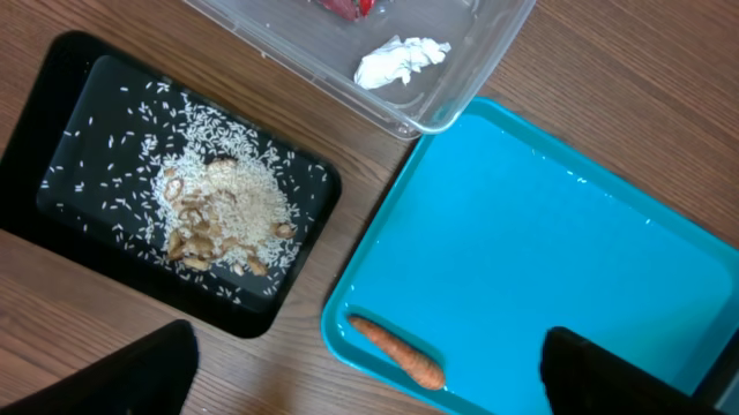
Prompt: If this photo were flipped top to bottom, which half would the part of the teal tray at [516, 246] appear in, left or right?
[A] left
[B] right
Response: B

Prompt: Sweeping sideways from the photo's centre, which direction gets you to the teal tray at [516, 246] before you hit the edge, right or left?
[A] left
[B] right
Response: B

